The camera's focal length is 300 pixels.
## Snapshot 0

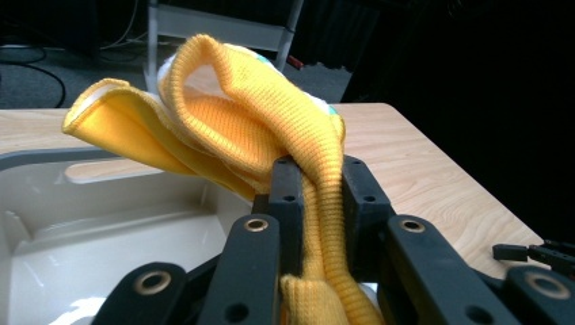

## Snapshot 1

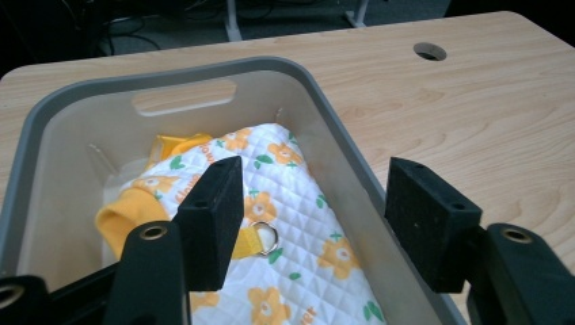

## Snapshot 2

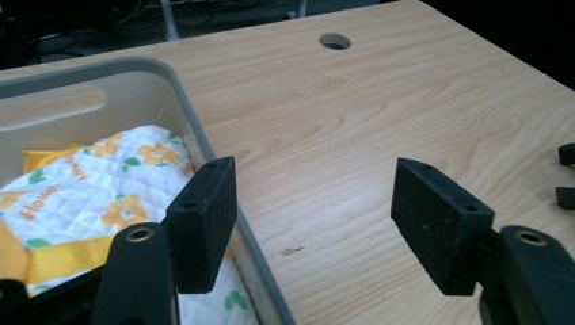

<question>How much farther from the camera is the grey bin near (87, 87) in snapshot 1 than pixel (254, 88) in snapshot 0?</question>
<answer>0.3 feet</answer>
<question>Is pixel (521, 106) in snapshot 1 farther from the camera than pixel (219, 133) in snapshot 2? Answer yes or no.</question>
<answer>yes</answer>
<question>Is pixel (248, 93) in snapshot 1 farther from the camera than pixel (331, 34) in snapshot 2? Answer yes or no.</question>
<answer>no</answer>
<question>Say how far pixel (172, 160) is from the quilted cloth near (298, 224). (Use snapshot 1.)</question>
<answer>approximately 0.4 feet</answer>
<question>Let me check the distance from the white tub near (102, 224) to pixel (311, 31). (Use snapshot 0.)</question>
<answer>approximately 7.5 feet</answer>
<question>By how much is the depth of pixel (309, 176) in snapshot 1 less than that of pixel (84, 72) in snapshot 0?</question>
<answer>4.1 feet</answer>
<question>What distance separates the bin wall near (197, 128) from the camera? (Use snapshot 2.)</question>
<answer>approximately 0.6 feet</answer>
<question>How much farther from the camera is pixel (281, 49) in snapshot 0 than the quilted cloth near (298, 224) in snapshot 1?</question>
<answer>5.2 feet</answer>
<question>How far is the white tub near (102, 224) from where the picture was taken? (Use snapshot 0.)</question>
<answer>approximately 0.9 feet</answer>
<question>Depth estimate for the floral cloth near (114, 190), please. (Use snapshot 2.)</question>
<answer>approximately 0.7 feet</answer>
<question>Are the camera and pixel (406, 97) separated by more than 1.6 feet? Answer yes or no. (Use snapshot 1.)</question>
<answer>no</answer>
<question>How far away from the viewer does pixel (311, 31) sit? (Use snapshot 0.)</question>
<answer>approximately 7.4 feet</answer>
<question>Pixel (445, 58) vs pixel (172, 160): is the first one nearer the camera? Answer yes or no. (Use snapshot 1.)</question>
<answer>no</answer>
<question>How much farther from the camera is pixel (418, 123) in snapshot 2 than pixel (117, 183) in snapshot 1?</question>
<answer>0.3 feet</answer>
